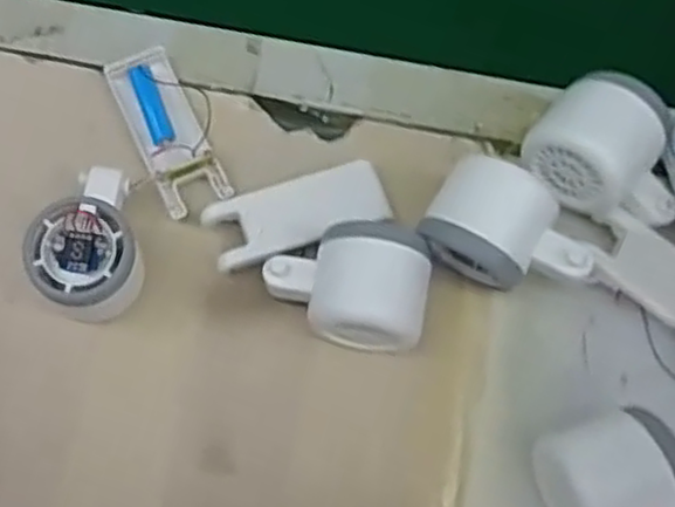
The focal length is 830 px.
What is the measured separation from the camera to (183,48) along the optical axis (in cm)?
50.2

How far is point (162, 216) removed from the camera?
468 millimetres

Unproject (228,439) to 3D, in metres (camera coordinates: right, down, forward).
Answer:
(-0.058, 0.099, 0.440)

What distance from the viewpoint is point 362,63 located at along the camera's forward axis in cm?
51.1

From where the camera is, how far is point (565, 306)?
47.9 cm

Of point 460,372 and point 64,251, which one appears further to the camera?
point 460,372

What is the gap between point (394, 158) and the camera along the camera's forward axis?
494 mm

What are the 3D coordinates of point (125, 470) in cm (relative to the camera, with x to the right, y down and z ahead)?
(-11.3, 11.6, 43.2)

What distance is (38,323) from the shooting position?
45.0cm

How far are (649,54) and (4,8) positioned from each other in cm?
43.1

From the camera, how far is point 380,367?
0.46 meters

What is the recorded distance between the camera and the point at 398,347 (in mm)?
433

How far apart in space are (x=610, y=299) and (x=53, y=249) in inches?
11.87

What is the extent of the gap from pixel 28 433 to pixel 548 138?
320 millimetres

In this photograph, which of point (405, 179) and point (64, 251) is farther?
point (405, 179)

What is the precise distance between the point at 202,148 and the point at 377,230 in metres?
0.12

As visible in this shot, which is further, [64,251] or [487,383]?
[487,383]

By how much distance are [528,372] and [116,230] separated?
0.766ft

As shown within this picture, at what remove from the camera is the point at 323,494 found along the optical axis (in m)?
0.44

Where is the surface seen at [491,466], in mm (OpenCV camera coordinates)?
(78, 109, 447)

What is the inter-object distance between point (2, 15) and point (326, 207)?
0.24 meters
